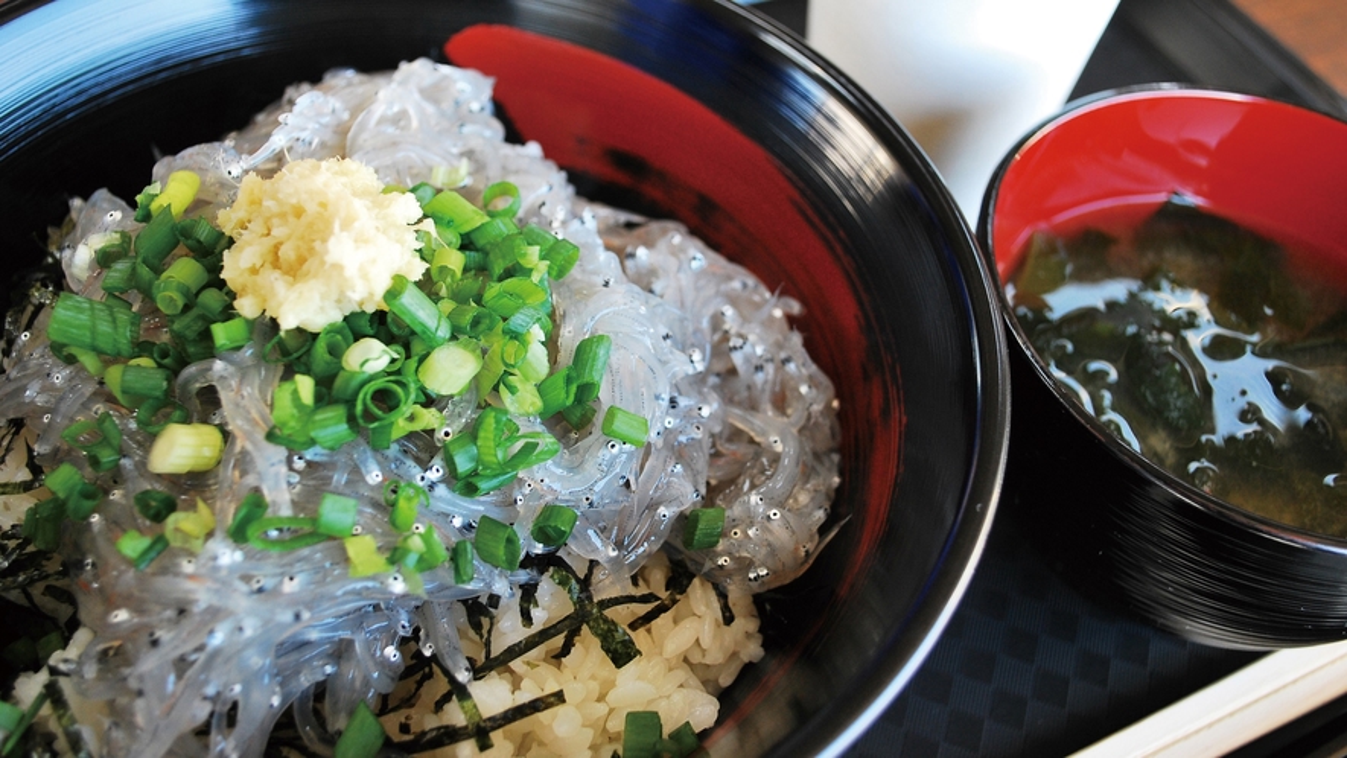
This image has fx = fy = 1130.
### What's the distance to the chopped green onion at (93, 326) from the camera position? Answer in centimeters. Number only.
15.7

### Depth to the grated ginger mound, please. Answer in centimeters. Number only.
14.6

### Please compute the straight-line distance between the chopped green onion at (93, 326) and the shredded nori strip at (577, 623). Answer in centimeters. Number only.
8.0

